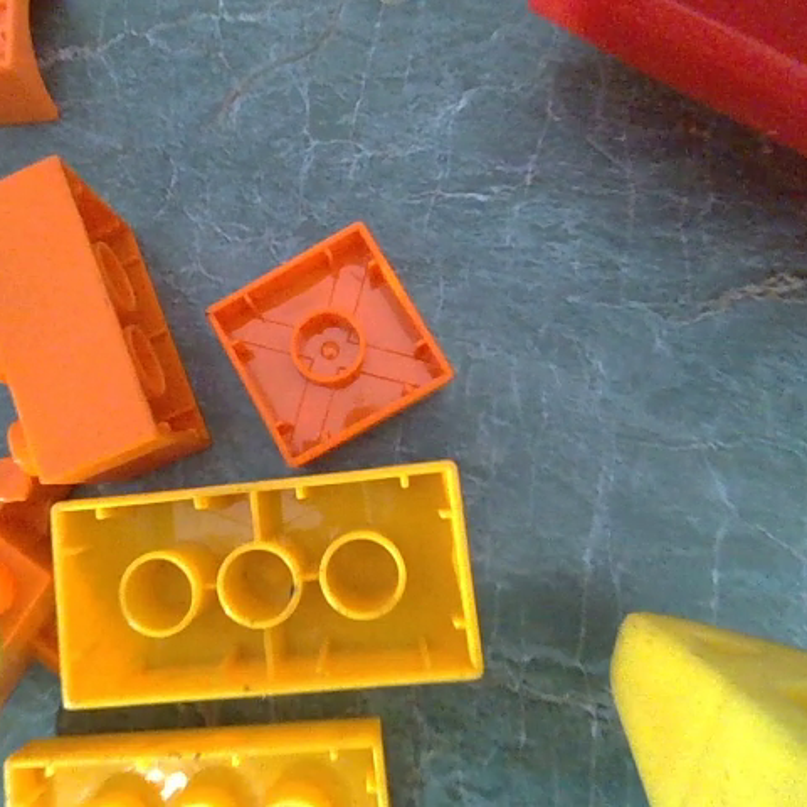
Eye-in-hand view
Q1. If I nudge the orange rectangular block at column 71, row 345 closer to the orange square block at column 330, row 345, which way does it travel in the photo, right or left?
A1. right

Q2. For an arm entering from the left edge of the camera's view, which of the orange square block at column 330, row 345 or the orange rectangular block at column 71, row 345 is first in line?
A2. the orange rectangular block

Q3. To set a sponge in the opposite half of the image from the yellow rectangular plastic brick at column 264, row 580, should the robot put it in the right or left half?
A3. right

